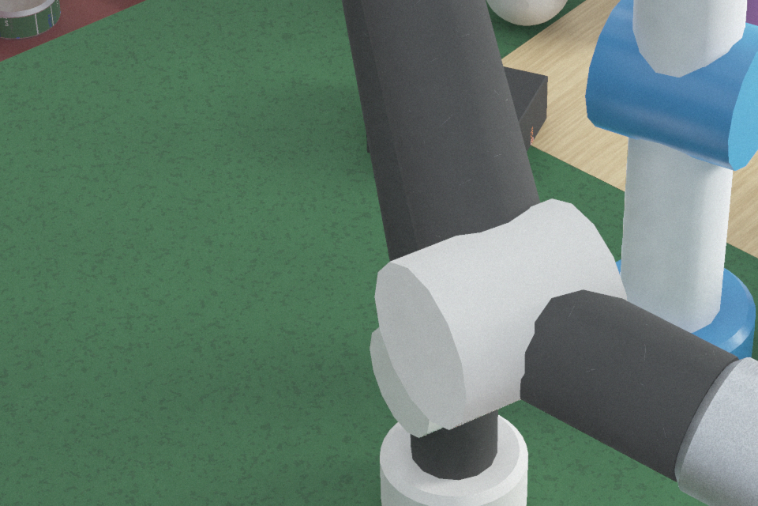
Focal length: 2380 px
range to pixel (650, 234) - 44.5 inches.
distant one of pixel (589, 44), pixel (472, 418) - Pixel (589, 44).
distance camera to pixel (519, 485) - 43.2 inches.
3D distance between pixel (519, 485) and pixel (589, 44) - 15.7 inches.
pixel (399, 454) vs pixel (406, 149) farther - Pixel (399, 454).
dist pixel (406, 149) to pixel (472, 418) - 3.6 inches.
